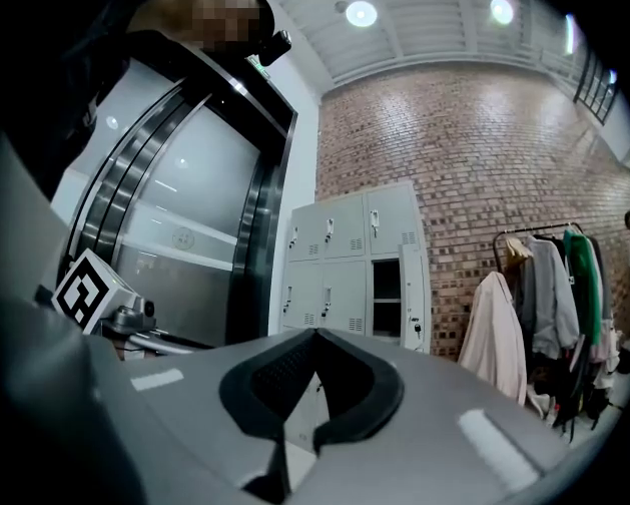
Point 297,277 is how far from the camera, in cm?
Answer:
Approximately 102.0 centimeters
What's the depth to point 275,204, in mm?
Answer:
Approximately 1116 millimeters
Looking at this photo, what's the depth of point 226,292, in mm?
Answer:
Approximately 926 millimeters
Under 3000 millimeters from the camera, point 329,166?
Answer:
Yes
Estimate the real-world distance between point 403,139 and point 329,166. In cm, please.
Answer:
Approximately 97.3 centimeters
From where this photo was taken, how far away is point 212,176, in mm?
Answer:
Approximately 911 millimeters
